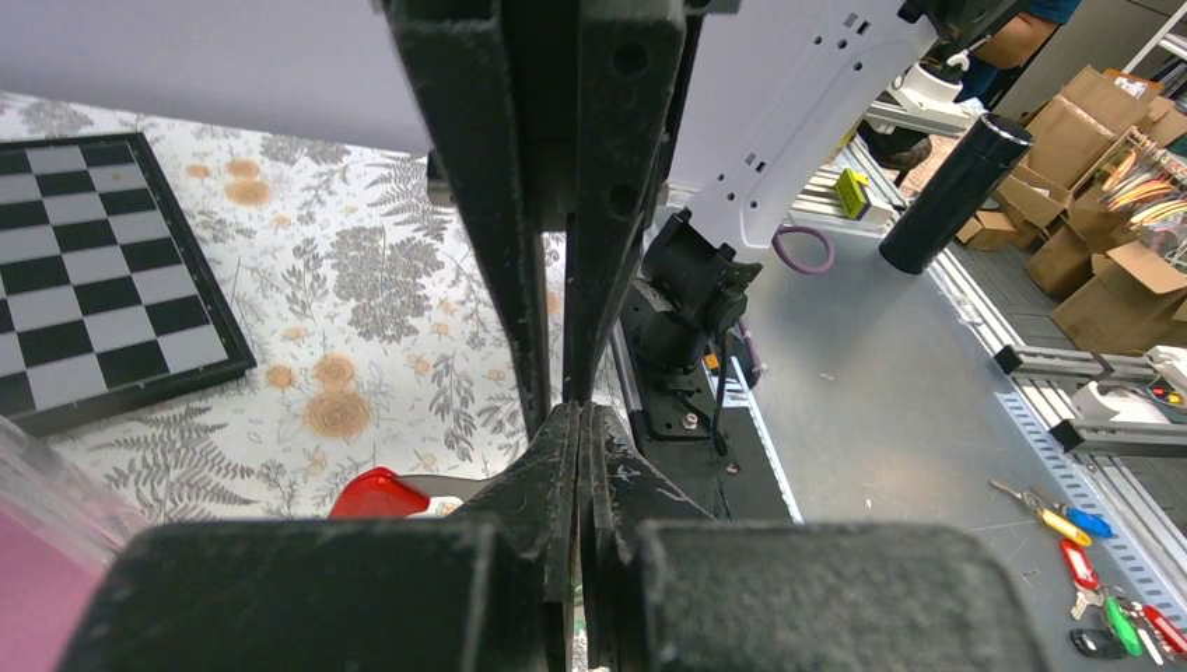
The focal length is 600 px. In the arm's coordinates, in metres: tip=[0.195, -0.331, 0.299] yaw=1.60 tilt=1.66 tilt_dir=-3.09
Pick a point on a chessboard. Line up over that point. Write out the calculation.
Chessboard: pixel (121, 336)
Going straight down, the gripper lands: below the picture
Offset right in the picture ≈ -0.280 m
Offset up in the picture ≈ 0.210 m
Picture right, in the arm's axes = (cos(yaw), sin(yaw)) = (cos(1.60), sin(1.60)) = (-0.029, 1.000)
Picture up, in the arm's axes = (-sin(yaw), cos(yaw)) = (-1.000, -0.029)
Move = offset right * picture right + offset up * picture up = -0.280 * (-0.029, 1.000) + 0.210 * (-1.000, -0.029) = (-0.202, -0.286) m
New position = tip + move = (0.195, -0.331) + (-0.202, -0.286) = (-0.007, -0.617) m
Distance to move = sqrt((-0.202)^2 + (-0.286)^2) = 0.350 m
Lined up to begin with (within 0.02 m)? 0.350 >= 0.02, so no
